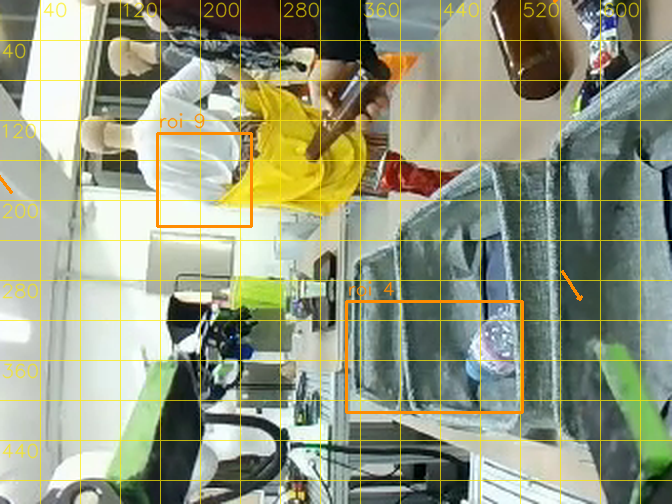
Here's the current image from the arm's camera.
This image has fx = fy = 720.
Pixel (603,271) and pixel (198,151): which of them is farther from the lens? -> Pixel (198,151).
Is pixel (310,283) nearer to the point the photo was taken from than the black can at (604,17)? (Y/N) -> N.
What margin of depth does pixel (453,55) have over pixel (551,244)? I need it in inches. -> 19.3 inches.
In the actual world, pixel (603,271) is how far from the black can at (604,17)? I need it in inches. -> 7.7 inches.
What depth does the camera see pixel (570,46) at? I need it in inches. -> 24.9 inches.
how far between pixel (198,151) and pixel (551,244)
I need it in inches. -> 91.0 inches.
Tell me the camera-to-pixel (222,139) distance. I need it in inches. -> 105.2 inches.
